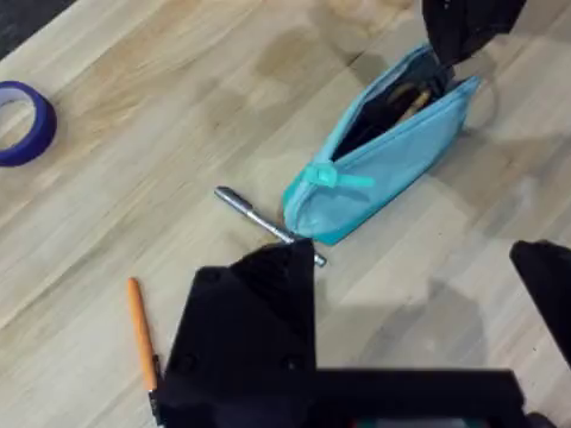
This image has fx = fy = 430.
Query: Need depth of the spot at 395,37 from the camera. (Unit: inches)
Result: 19.9 inches.
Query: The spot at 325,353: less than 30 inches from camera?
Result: yes
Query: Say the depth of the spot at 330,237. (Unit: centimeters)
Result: Roughly 43.0 centimeters from the viewpoint.
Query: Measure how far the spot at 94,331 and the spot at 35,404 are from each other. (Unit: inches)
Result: I'd say 3.4 inches.
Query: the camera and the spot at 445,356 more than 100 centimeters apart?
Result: no
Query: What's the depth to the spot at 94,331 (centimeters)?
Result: Roughly 45.2 centimeters from the viewpoint.
